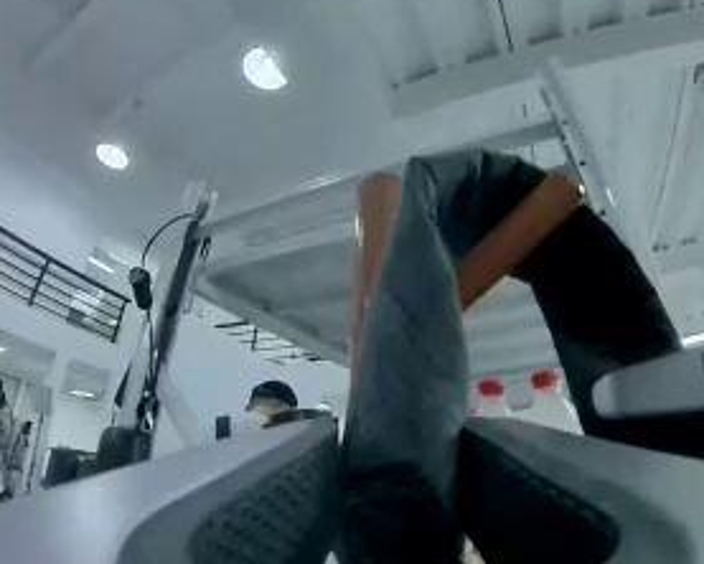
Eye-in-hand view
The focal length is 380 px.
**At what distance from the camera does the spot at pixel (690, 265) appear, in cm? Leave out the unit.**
222.2

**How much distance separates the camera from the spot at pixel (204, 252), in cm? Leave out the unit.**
59.4

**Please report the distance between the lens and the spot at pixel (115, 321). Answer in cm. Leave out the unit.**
533.5

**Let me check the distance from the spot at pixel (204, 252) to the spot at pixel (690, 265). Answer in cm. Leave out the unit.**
317.8

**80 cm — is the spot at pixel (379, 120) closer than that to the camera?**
No

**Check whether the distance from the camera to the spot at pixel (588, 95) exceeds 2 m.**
No

